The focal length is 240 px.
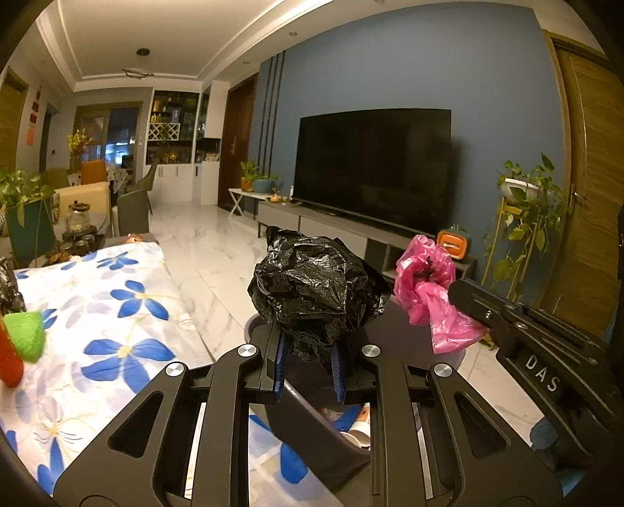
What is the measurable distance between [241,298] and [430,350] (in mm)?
1170

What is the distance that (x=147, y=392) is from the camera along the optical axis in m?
0.050

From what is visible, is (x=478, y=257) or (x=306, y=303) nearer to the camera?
(x=306, y=303)

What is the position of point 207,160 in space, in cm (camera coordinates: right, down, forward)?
(-196.4, -169.7, 402.5)

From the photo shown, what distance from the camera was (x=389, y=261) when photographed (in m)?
1.381

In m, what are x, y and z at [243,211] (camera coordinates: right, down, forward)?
(-0.949, -0.547, 3.298)

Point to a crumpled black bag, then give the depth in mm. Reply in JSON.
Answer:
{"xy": [316, 291], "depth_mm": 76}

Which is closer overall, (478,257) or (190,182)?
(478,257)

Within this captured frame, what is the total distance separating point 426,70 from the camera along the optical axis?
122.9cm

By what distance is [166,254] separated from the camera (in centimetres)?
178.0

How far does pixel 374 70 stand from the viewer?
1545 millimetres

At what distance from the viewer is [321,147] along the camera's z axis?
193.9cm

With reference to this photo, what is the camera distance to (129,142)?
3314 millimetres

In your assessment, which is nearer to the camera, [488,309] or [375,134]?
[488,309]

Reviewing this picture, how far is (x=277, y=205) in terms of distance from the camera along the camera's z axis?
2199 millimetres

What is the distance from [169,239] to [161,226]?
616 millimetres

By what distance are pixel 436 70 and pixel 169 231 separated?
3.046 metres

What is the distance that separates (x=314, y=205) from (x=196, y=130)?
358.1 cm
